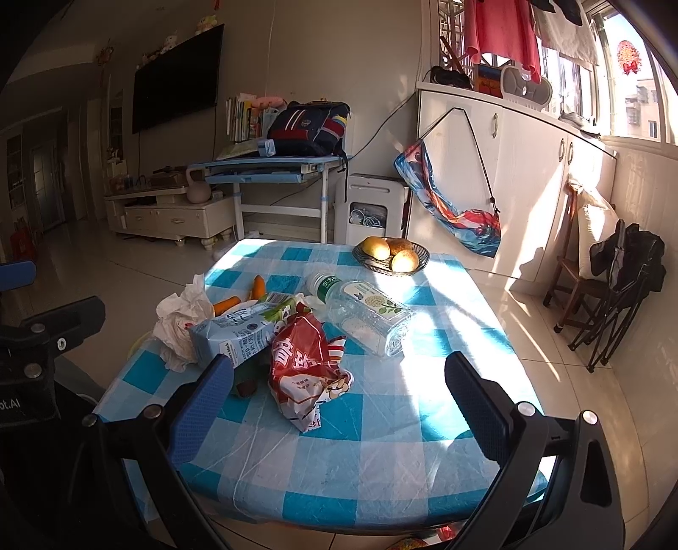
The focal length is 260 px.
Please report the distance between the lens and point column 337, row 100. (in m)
Around 1.223 metres.

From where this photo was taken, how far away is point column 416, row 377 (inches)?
About 10.4 inches.

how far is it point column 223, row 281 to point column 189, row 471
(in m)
That's roughly 0.324 metres.

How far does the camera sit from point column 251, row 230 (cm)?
The camera is 177.3 centimetres from point column 251, row 230.

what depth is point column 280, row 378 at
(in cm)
Estimated at 20.7 centimetres.

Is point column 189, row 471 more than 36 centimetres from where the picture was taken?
No

